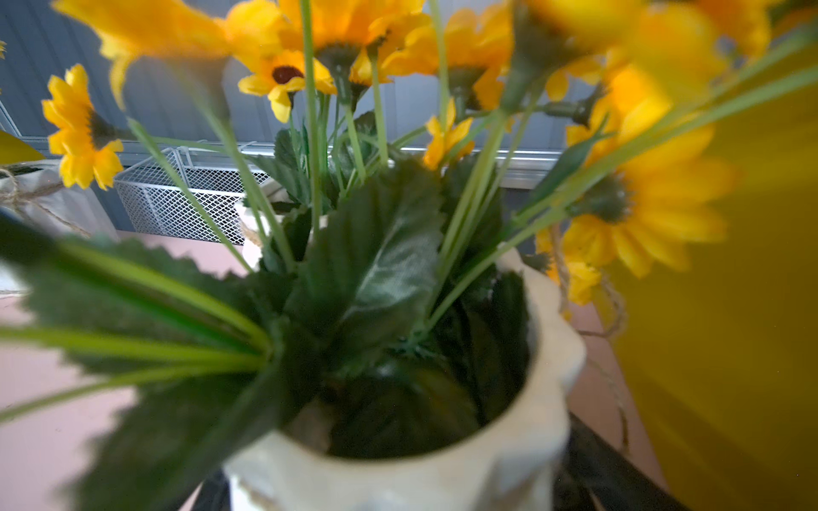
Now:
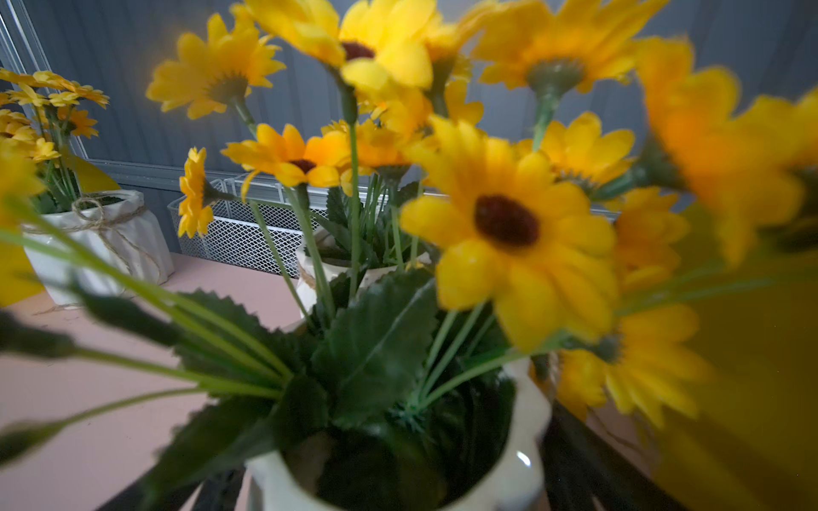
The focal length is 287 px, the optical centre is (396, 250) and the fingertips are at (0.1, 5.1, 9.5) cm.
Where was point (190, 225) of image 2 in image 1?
[77, 171]
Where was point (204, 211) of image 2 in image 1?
[103, 156]
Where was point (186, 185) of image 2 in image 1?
[54, 112]
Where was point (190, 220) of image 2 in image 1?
[75, 163]
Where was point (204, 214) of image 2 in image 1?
[104, 159]
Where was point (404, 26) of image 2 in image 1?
out of view
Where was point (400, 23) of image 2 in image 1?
out of view
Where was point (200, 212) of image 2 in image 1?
[95, 156]
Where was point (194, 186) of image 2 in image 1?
[71, 116]
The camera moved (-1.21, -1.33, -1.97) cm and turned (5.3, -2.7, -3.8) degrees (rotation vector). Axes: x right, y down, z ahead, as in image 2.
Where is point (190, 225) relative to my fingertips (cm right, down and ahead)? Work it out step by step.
Same point in image 1: (77, 171)
Lens distortion: small
With the camera's turn undone = (77, 171) rotated by (-5.3, 2.7, 3.8) degrees = (117, 183)
Shift in x = 117 - 190 = -73 px
Pixels from centre = 117 - 396 = -279 px
Depth = (focal length * move right - pixels from centre * move ahead) / shift = (287 * (-1.21) - (-279) * (-1.97)) / (-73) = (-347.27 - 549.63) / (-73) = -896.9 / (-73) = 12.3 cm
Right of the camera = (x - centre x) * depth / focal length = (190 - 396) * 12.3 / 287 = -8.8 cm
Down from the camera = (y - centre y) * depth / focal length = (225 - 250) * 12.3 / 287 = -1.1 cm
From the fingertips = (right, down, depth) - fingertips = (-8.8, -1.1, 12.3) - (0.1, 5.1, 9.5) = (-8.9, -6.2, 2.8) cm
Between the fingers? no
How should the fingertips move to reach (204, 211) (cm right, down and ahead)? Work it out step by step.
Same point in image 1: (103, 156)
Lens distortion: small
With the camera's turn undone = (103, 156) rotated by (-5.3, 2.7, 3.8) degrees = (142, 171)
Shift in x = 142 - 204 = -62 px
Pixels from centre = 142 - 396 = -254 px
Depth = (focal length * move right - pixels from centre * move ahead) / shift = (287 * (-1.21) - (-254) * (-1.97)) / (-62) = (-347.27 - 500.38) / (-62) = -847.65 / (-62) = 13.7 cm
Right of the camera ~ -9.1 cm
Down from the camera ~ -1.7 cm
From the fingertips = (right, down, depth) - fingertips = (-9.1, -1.7, 13.7) - (0.1, 5.1, 9.5) = (-9.2, -6.8, 4.2) cm
Between the fingers? no
